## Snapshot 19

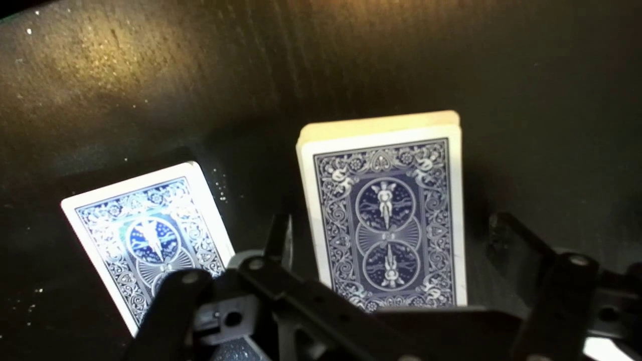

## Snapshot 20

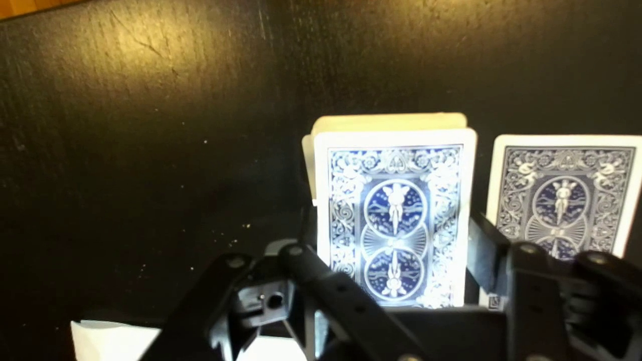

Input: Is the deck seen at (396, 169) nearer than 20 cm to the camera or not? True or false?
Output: true
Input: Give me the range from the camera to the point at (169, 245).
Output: 18.8 cm
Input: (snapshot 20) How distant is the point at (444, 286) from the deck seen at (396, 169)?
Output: 5.6 cm
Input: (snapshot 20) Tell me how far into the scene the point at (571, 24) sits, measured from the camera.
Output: 15.0 cm
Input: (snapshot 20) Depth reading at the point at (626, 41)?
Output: 15.1 cm
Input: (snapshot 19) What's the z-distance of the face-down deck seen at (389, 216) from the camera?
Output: 15.5 cm
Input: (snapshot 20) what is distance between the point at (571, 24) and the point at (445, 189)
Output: 8.5 cm
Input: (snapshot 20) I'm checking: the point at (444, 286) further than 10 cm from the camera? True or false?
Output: true
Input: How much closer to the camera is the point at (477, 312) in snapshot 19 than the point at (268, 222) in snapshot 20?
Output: 8.5 cm
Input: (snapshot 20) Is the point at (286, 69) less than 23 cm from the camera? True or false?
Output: true
